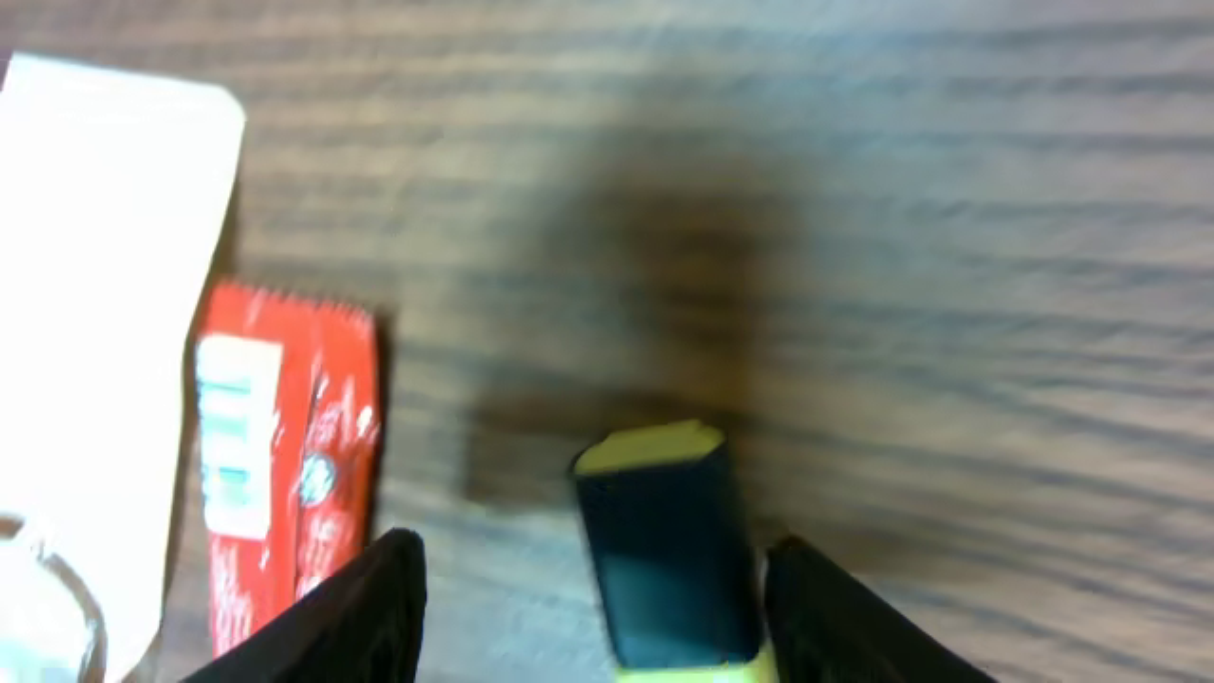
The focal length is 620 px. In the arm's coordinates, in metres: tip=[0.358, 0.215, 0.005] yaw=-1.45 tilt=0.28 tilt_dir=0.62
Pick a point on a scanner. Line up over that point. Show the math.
Scanner: at (664, 553)
Where the gripper would land: (600, 564)
Error right in the image ~ 0.011 m
Error up in the image ~ 0.006 m
Image right, in the arm's axes = (cos(yaw), sin(yaw)) = (cos(-1.45), sin(-1.45)) = (0.121, -0.993)
Image up, in the arm's axes = (-sin(yaw), cos(yaw)) = (0.993, 0.121)
Move = error right * image right + error up * image up = 0.011 * (0.121, -0.993) + 0.006 * (0.993, 0.121) = (0.007, -0.010) m
Goal = tip + move = (0.358, 0.215) + (0.007, -0.010) = (0.365, 0.205) m
Distance to move = sqrt(0.007**2 + (-0.010)**2) = 0.012 m
Lined up already (within 0.02 m)? 0.012 < 0.02, so yes
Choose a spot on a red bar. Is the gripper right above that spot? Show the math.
Red bar: at (287, 477)
Where the gripper would land: (600, 564)
Error right in the image ~ -0.054 m
Error up in the image ~ 0.009 m
Image right, in the arm's axes = (cos(yaw), sin(yaw)) = (cos(-1.45), sin(-1.45)) = (0.121, -0.993)
Image up, in the arm's axes = (-sin(yaw), cos(yaw)) = (0.993, 0.121)
Move = error right * image right + error up * image up = -0.054 * (0.121, -0.993) + 0.009 * (0.993, 0.121) = (0.002, 0.055) m
Goal = tip + move = (0.358, 0.215) + (0.002, 0.055) = (0.360, 0.270) m
Distance to move = sqrt(0.002**2 + 0.055**2) = 0.055 m
Lined up (within 0.02 m)? 0.055 >= 0.02, so no
